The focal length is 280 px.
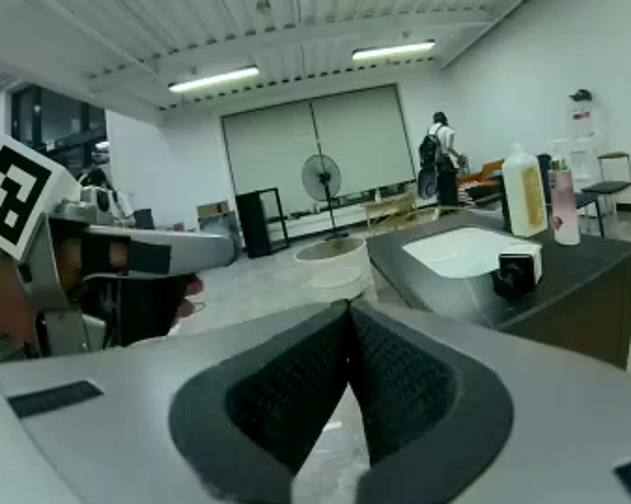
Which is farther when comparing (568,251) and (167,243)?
(568,251)

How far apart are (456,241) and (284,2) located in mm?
2935

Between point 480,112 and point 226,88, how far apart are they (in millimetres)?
4462

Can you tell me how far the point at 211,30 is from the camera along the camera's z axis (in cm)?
249.7

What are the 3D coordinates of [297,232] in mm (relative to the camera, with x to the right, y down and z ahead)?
(-303, -324, 4853)

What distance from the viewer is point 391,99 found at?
4442 mm

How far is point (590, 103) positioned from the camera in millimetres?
1843

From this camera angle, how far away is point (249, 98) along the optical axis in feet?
14.79

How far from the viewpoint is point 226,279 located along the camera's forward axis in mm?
3893

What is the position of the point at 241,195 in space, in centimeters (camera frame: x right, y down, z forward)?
(-122.3, -89.4, 456.2)

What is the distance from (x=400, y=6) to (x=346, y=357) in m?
3.88

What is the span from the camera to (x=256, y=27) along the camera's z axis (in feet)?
8.46

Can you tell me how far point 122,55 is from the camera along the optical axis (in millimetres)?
2400

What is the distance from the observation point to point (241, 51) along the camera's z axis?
2811 millimetres

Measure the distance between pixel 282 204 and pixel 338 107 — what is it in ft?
6.57

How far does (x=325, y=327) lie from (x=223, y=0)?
125.17 inches

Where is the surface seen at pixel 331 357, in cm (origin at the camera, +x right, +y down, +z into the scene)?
(0.5, 3.8, 10.5)

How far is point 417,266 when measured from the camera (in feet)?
2.53

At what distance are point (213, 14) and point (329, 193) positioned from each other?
3.12 meters

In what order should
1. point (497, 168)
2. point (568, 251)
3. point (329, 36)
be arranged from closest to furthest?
point (568, 251) → point (329, 36) → point (497, 168)

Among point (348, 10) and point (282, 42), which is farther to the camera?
point (282, 42)

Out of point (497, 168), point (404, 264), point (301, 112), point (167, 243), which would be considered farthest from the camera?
point (301, 112)

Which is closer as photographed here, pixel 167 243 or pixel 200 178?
pixel 167 243
